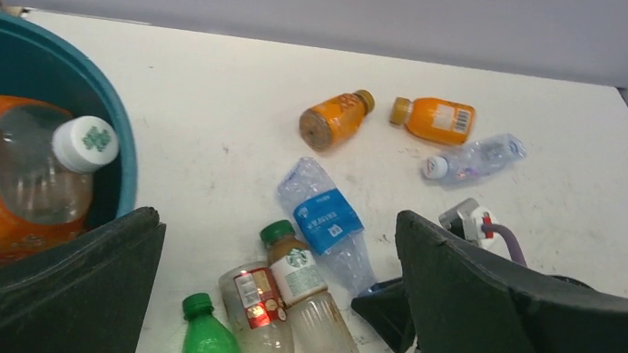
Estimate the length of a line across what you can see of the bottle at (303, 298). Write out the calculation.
True size ≈ 4.7 cm
Edge pixels: (287, 306), (327, 287)
Size in the image = sqrt((327 - 287)^2 + (306 - 287)^2) = 44 px
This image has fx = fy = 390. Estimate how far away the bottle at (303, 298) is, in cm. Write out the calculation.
Distance from the camera = focal length * true size / size in the image = 390 * 4.7 / 44 = 41.7 cm
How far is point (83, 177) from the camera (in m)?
0.24
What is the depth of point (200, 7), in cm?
61.2
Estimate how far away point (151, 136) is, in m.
0.53
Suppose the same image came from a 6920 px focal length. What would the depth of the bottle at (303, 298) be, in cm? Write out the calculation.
Distance from the camera = focal length * true size / size in the image = 6920 * 4.7 / 44 = 739.2 cm
